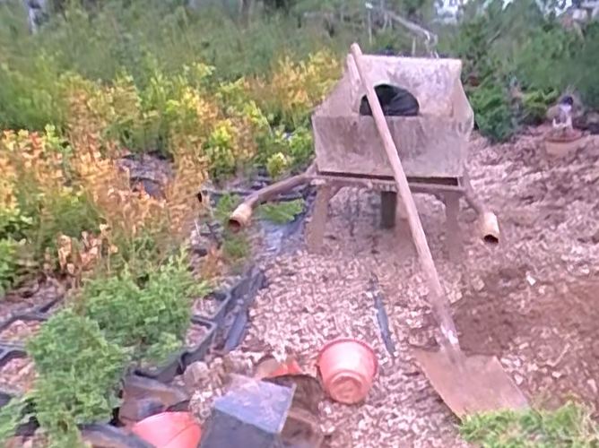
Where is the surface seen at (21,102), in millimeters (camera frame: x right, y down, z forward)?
(-1090, -477, 2425)

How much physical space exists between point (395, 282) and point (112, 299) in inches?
45.50

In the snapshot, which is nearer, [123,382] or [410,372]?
[123,382]

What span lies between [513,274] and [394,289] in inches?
15.92

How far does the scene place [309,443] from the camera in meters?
1.22

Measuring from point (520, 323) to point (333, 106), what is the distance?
125.7 centimetres

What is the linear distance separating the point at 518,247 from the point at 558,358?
2.840 ft

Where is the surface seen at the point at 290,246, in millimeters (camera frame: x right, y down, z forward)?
(-33, 88, 2388)

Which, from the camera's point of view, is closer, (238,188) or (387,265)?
(387,265)

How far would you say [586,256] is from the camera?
210.0 centimetres

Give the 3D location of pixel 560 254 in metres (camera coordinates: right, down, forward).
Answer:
(0.913, 0.108, 2.156)

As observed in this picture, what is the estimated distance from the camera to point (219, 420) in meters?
0.96

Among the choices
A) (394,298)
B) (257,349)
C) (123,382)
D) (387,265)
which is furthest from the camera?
(387,265)

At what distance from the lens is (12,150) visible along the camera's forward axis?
1.58m

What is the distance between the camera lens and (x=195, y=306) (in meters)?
1.50

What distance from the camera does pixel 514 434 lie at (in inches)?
19.57

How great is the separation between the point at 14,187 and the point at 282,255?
1086 mm

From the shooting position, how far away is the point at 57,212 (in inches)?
58.59

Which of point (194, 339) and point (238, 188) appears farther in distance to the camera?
point (238, 188)

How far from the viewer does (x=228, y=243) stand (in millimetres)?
1566

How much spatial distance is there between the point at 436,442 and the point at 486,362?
304 mm

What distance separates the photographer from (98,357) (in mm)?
1060

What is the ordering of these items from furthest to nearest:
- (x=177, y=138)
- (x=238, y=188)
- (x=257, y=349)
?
(x=238, y=188) → (x=177, y=138) → (x=257, y=349)
